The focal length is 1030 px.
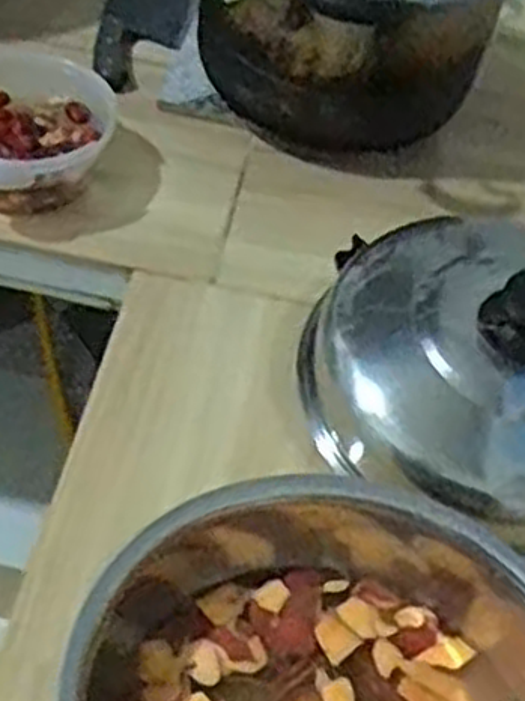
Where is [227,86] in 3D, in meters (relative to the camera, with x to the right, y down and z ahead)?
(-0.032, -0.236, 0.926)

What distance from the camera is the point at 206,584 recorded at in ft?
2.009

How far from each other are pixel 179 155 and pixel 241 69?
0.092 meters

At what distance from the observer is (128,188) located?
89.4 cm

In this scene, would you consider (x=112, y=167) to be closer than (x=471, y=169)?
Yes

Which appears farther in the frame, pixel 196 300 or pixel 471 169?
pixel 471 169

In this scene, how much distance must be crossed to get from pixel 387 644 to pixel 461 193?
47.7 cm

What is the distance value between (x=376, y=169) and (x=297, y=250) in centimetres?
14.7

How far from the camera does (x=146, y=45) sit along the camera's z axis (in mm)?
1018

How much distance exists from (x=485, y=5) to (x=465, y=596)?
18.87 inches

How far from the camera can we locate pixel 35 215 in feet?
2.751

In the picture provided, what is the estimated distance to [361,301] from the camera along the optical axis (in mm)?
732

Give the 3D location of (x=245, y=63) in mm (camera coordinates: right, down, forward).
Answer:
(-16, -246, 890)

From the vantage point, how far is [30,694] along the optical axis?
0.582 metres

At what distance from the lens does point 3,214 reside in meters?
0.833

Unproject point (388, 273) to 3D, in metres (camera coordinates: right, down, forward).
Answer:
(0.088, -0.055, 0.740)

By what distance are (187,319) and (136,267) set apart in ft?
0.236

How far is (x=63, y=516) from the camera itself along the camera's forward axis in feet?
2.158

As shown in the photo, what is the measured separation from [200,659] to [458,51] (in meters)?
0.554

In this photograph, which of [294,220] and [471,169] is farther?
[471,169]

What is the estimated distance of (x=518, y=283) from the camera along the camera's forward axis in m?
0.681
